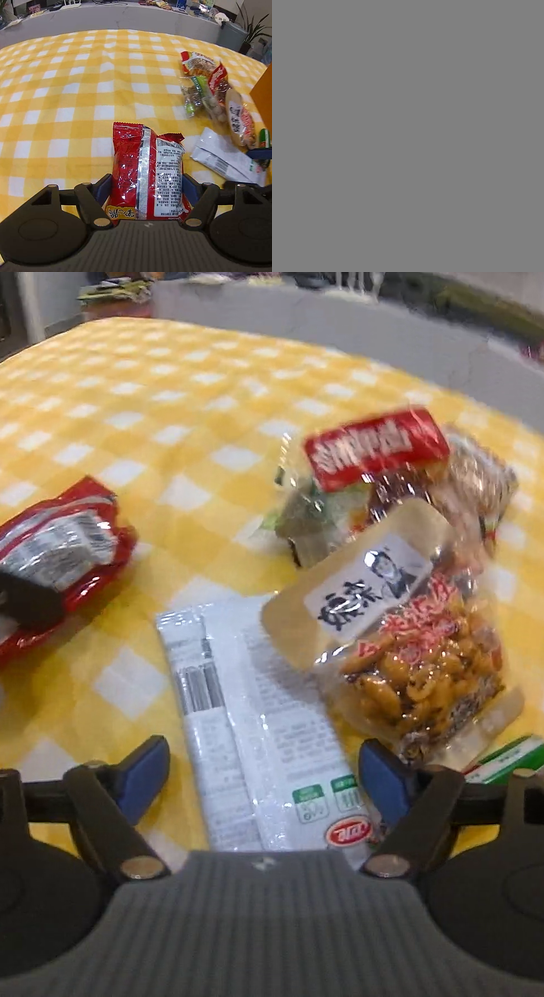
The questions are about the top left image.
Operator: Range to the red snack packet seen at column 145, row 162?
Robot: 0.133 m, roughly.
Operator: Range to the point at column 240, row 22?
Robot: 1.150 m, roughly.
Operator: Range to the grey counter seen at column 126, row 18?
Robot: 1.111 m, roughly.
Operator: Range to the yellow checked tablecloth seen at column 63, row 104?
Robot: 0.229 m, roughly.
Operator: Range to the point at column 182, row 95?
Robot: 0.263 m, roughly.
